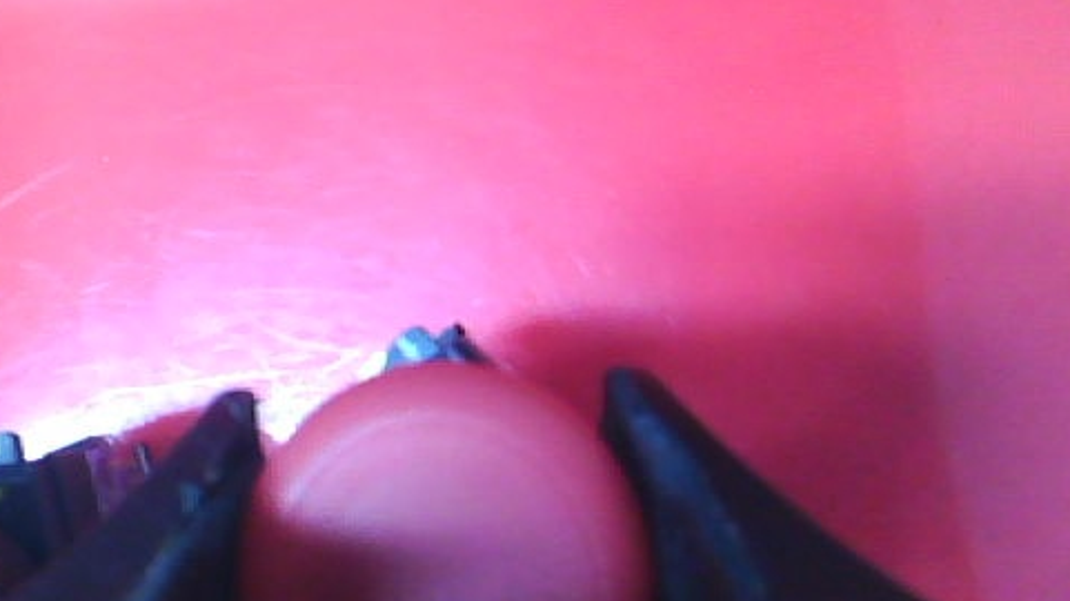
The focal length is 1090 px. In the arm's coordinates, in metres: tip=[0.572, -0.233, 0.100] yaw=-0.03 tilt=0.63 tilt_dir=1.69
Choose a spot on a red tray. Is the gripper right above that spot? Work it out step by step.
Red tray: at (586, 23)
Spot straight below the gripper: (450, 466)
Offset right in the image ~ 0.020 m
Offset up in the image ~ 0.076 m
Image right, in the arm's axes = (cos(yaw), sin(yaw)) = (cos(-0.03), sin(-0.03)) = (1.000, -0.030)
Image up, in the arm's axes = (-sin(yaw), cos(yaw)) = (0.030, 1.000)
Move = offset right * image right + offset up * image up = 0.020 * (1.000, -0.030) + 0.076 * (0.030, 1.000) = (0.022, 0.075) m
New position = tip + move = (0.572, -0.233) + (0.022, 0.075) = (0.594, -0.158) m
Length of the move = sqrt(0.022**2 + 0.075**2) = 0.078 m
Lined up (within 0.02 m)? 0.078 >= 0.02, so no
